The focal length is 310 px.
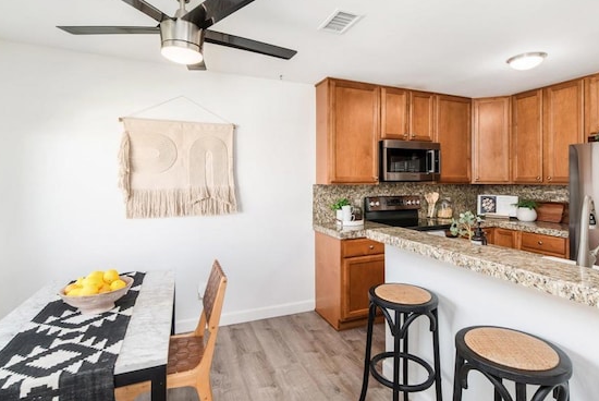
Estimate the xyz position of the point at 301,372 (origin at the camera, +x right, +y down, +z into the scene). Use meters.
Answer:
(0.01, 1.28, 2.25)

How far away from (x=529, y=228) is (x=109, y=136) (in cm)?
409

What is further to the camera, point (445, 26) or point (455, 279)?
point (445, 26)

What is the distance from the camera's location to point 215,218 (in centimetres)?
301

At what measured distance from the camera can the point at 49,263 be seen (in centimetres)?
254

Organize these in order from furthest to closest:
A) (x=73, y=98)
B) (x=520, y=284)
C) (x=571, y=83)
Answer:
(x=571, y=83)
(x=73, y=98)
(x=520, y=284)

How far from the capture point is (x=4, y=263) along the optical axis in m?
2.44

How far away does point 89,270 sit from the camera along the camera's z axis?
8.67 feet

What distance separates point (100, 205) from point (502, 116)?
4373 millimetres

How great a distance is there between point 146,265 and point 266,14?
226cm

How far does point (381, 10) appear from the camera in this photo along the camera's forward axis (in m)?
1.90

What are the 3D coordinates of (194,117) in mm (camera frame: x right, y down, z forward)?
(-975, -770, 2920)

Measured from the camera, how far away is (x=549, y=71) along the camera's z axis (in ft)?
9.35

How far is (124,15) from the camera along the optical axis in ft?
6.64

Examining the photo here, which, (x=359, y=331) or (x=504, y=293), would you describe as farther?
(x=359, y=331)

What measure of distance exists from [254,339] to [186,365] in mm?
1291

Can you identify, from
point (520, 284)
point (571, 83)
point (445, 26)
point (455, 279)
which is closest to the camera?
point (520, 284)

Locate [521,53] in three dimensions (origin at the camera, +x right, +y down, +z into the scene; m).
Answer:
(1.81, -1.19, 2.49)

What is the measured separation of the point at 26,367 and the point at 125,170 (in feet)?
6.05

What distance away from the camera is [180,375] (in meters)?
1.47

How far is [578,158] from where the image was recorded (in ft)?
8.60

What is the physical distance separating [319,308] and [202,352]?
1789 mm
